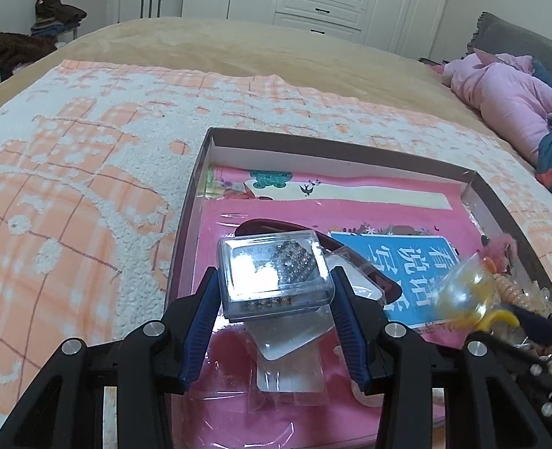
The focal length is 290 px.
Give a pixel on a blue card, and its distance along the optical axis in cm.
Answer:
[395,268], 19.9 cm

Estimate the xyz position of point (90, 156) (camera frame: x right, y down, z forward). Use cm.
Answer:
(-17.5, -6.2, 22.5)

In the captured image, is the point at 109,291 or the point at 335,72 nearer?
the point at 109,291

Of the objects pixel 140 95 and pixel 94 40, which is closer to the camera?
pixel 140 95

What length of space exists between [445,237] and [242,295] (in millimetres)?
219

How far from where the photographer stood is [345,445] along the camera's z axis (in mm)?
111

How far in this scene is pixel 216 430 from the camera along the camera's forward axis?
10.9 cm

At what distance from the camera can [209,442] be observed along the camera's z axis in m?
0.104

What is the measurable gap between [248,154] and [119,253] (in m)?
0.137

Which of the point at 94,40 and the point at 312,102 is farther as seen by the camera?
the point at 94,40

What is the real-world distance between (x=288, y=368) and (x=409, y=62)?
1.655m

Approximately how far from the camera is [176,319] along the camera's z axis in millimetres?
84

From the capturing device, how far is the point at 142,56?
0.486 metres

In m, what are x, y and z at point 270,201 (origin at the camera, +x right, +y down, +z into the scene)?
(-0.004, -0.018, 0.229)

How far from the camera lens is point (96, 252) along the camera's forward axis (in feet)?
0.527

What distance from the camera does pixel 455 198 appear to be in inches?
11.37

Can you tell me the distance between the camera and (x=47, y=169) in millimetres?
200

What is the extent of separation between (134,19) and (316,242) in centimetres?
331.8

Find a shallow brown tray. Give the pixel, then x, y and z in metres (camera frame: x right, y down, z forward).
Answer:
(320, 143), at (0.040, -0.072, 0.246)

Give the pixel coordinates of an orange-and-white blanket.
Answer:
(41, 236)
